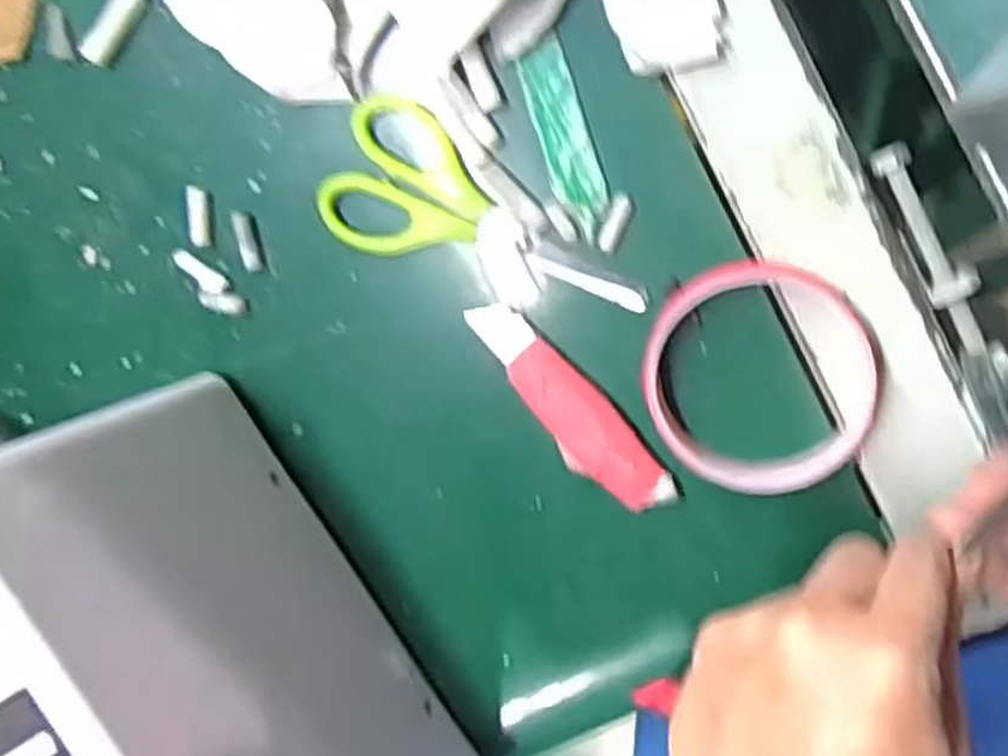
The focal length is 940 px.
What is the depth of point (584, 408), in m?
0.36
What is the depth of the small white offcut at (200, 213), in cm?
37.1
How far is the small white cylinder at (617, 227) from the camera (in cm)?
35.9
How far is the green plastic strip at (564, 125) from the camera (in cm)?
35.8
